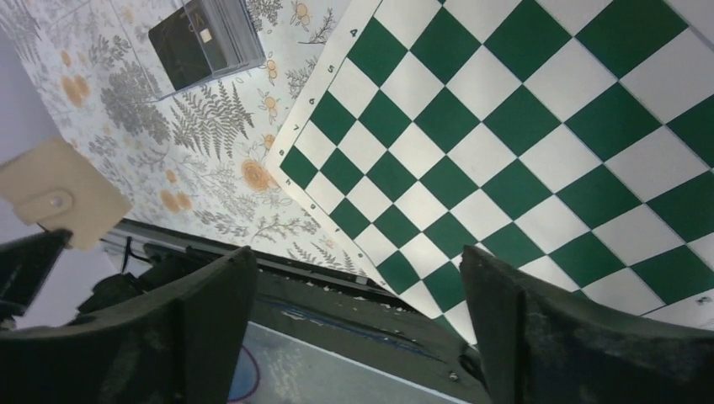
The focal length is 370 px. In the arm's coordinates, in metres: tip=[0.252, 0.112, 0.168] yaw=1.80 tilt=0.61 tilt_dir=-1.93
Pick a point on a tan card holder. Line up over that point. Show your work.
Tan card holder: pixel (63, 197)
Where the gripper would land: (470, 130)
Gap right in the image ~ -0.358 m
Gap up in the image ~ -0.088 m
Image right, in the arm's axes = (cos(yaw), sin(yaw)) = (cos(1.80), sin(1.80)) = (-0.227, 0.974)
Image up, in the arm's axes = (-sin(yaw), cos(yaw)) = (-0.974, -0.227)
Move = gap right * image right + gap up * image up = -0.358 * (-0.227, 0.974) + (-0.088) * (-0.974, -0.227) = (0.167, -0.329) m
Target = tip + move = (0.252, 0.112) + (0.167, -0.329) = (0.419, -0.217) m
Distance to move = sqrt(0.167**2 + (-0.329)**2) = 0.369 m
Lined up already (within 0.02 m)? 0.369 >= 0.02, so no
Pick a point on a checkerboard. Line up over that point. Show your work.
Checkerboard: pixel (499, 125)
Where the gripper would land: (470, 130)
Gap right in the image ~ 0.020 m
Gap up in the image ~ 0.007 m
Image right, in the arm's axes = (cos(yaw), sin(yaw)) = (cos(1.80), sin(1.80)) = (-0.227, 0.974)
Image up, in the arm's axes = (-sin(yaw), cos(yaw)) = (-0.974, -0.227)
Move = gap right * image right + gap up * image up = 0.020 * (-0.227, 0.974) + 0.007 * (-0.974, -0.227) = (-0.011, 0.018) m
Target = tip + move = (0.252, 0.112) + (-0.011, 0.018) = (0.241, 0.130) m
Distance to move = sqrt((-0.011)**2 + 0.018**2) = 0.021 m
Lined up already (within 0.02 m)? 0.021 >= 0.02, so no
